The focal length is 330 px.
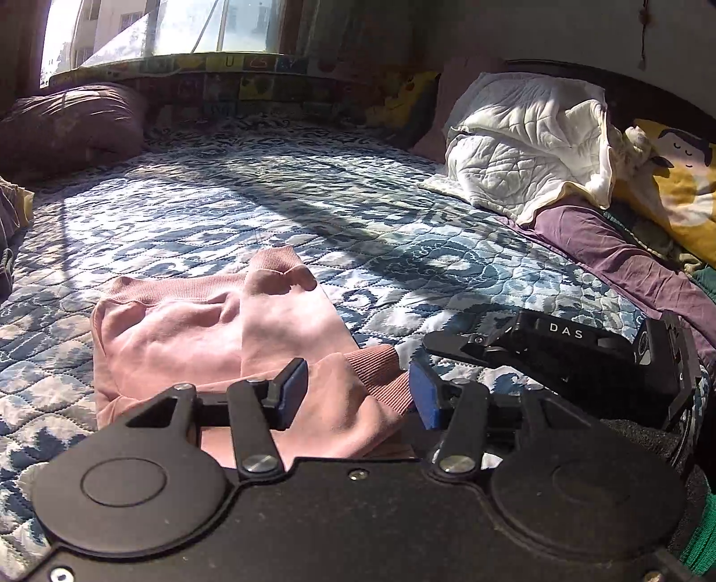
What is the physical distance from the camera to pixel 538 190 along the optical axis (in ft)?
2.415

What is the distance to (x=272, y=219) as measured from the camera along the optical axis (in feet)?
1.757

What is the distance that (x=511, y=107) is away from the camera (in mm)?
776

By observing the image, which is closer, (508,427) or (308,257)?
(508,427)

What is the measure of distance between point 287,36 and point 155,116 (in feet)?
2.535

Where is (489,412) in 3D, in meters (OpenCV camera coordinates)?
(0.036, 0.034, 0.084)

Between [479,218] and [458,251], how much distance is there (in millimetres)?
212

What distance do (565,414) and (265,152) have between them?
3.811 ft

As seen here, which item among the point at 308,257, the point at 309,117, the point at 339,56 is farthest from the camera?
the point at 309,117

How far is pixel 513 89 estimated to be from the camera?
0.797m

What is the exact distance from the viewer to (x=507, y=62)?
1.025 metres

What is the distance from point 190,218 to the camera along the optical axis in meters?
0.510

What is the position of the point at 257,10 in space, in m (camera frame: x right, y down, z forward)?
(-0.521, -1.417, 1.200)

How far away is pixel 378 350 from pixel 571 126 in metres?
0.827

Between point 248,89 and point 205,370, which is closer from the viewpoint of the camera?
point 205,370

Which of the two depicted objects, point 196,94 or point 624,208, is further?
point 196,94

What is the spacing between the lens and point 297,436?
0.201 m

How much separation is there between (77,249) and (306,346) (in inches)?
16.65

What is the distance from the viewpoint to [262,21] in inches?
49.47

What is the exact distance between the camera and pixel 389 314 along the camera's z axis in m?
0.363

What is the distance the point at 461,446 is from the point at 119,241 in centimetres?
53.8

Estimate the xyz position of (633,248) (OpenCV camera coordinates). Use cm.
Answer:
(60.2, -8.8, 54.6)

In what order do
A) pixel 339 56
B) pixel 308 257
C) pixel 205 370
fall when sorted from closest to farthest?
pixel 205 370 → pixel 308 257 → pixel 339 56
